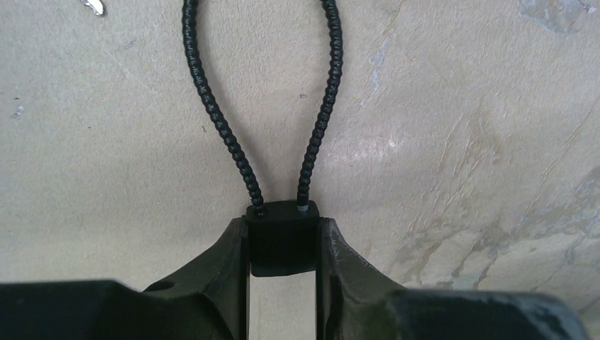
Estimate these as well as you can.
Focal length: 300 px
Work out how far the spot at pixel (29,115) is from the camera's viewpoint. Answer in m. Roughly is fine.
About 0.12 m.

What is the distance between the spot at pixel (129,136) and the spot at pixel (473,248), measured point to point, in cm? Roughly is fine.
They're about 20 cm apart.

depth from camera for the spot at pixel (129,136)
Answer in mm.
It's roughly 133 mm from the lens.

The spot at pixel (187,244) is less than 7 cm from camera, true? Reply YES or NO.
NO.

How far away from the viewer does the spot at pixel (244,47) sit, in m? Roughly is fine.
The depth is 0.12 m.

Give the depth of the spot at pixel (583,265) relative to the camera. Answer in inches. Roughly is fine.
Somewhere near 8 in.

